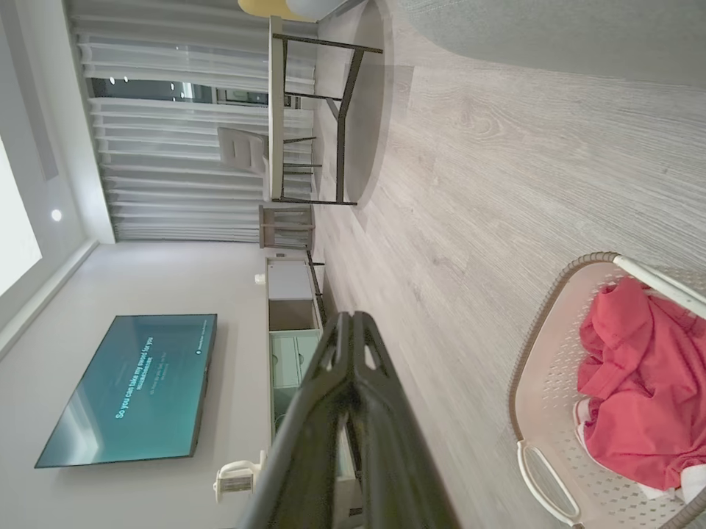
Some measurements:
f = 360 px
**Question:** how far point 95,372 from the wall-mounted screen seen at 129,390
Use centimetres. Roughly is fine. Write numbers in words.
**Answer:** Thirty-four centimetres

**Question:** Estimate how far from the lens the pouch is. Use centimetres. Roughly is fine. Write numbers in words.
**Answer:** Not in the image

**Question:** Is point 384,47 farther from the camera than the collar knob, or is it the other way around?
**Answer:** No collar knob visible

